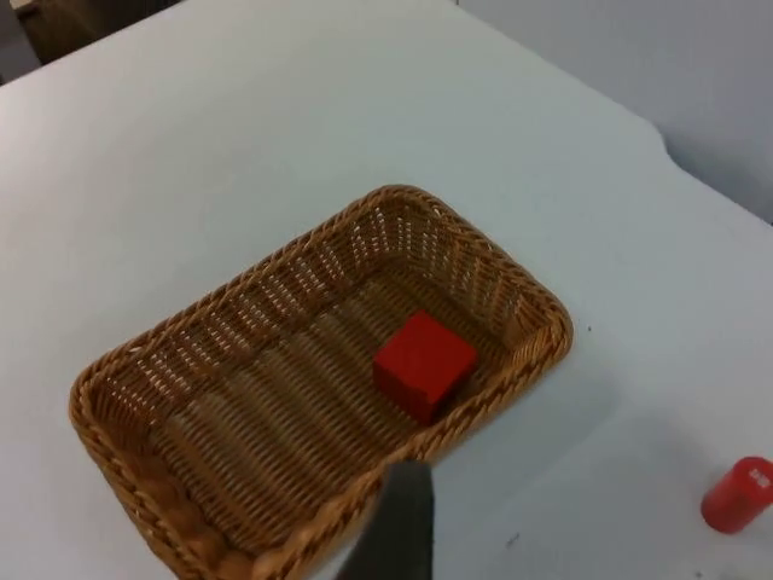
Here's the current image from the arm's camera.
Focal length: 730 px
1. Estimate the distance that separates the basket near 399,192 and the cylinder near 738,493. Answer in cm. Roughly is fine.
Around 30 cm.
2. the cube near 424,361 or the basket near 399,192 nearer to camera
That would be the cube.
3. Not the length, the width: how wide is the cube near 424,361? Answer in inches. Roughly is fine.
Around 2 in across.
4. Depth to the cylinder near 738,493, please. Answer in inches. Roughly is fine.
17 in or so.
